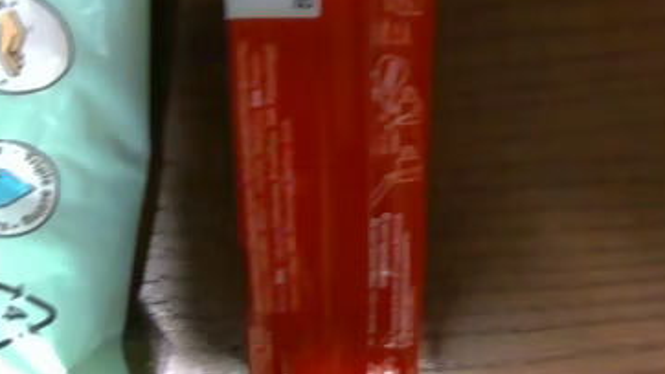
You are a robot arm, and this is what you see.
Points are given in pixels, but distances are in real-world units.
how far apart the spot at (179, 200) and the spot at (397, 154)
Roughly is fine. Spell it out. four centimetres
From this vantage point, how far off is the spot at (425, 307)? Roughly is fine. Spell it out. ten centimetres
How far off is the spot at (179, 200) from whoever took this picture? Roughly is fine. Spell it out. ten centimetres
How distant is the spot at (340, 121) from the spot at (427, 274)? Roughly is fine. Spell it out. four centimetres
what depth is the spot at (287, 72) at
Roughly is fine. Spell it out. eight centimetres
Of the spot at (427, 274) and the spot at (340, 121), which sits deeper in the scene? the spot at (427, 274)
